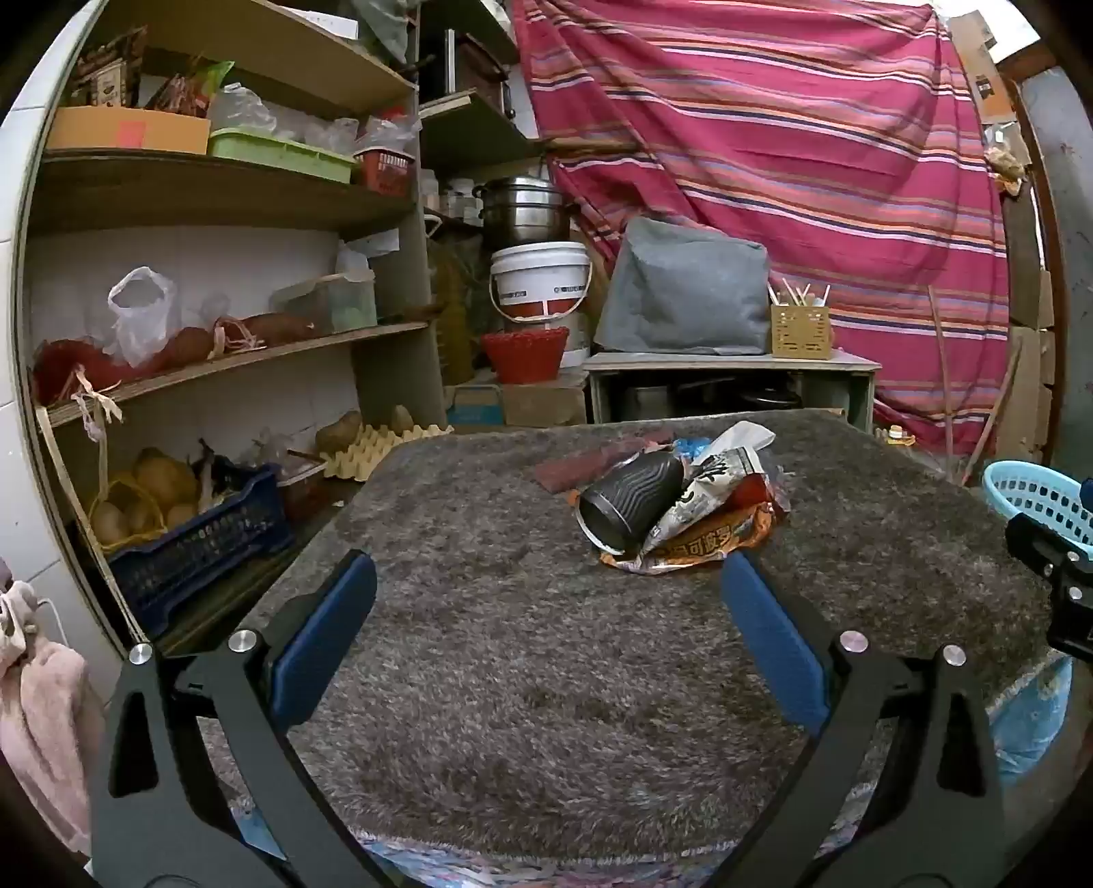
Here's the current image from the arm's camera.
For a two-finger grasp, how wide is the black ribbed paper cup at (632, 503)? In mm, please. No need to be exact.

The black ribbed paper cup at (632, 503) is approximately 53 millimeters in width.

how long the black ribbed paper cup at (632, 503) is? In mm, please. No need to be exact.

Measured along its longest side, the black ribbed paper cup at (632, 503) is about 95 millimeters.

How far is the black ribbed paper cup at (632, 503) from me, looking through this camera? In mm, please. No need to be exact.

From where the picture was taken, the black ribbed paper cup at (632, 503) is about 299 millimeters away.

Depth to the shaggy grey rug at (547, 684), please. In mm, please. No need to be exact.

Along the camera's viewing axis, the shaggy grey rug at (547, 684) is 213 millimeters out.

